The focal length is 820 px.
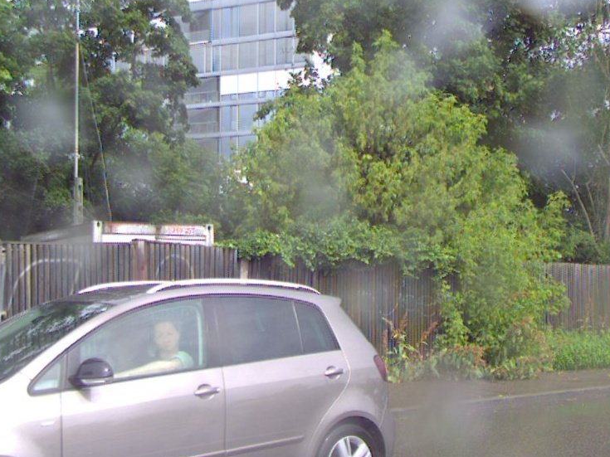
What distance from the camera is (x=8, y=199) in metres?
30.8

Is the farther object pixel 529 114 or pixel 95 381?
pixel 529 114

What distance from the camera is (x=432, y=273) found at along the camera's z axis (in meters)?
14.6

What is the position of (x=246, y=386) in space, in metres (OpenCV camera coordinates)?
(-0.38, 0.96, 5.12)

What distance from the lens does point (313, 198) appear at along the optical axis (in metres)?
17.6

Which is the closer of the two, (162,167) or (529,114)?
(529,114)

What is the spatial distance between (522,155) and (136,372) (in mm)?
18116

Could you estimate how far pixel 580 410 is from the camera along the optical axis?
16571 millimetres

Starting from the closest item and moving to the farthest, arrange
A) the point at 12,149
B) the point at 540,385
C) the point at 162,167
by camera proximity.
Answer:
1. the point at 540,385
2. the point at 12,149
3. the point at 162,167

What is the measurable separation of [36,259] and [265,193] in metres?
10.3

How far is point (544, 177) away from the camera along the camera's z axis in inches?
856

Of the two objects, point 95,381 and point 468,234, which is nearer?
point 95,381

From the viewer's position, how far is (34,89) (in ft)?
92.6

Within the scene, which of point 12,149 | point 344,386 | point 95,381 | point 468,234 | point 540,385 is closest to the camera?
point 95,381

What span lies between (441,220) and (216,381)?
41.2ft

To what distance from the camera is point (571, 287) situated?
17.7 meters

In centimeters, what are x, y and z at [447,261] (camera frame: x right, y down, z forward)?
(257, 59, 1509)

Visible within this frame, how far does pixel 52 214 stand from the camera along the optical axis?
29314 mm

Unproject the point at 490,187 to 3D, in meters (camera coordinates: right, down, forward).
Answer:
(3.98, -0.84, 18.17)

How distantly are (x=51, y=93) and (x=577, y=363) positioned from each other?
1852 centimetres

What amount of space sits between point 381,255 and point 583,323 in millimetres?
5754

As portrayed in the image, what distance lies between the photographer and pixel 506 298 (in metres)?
15.4

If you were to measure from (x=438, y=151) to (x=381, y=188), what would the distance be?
8.52ft
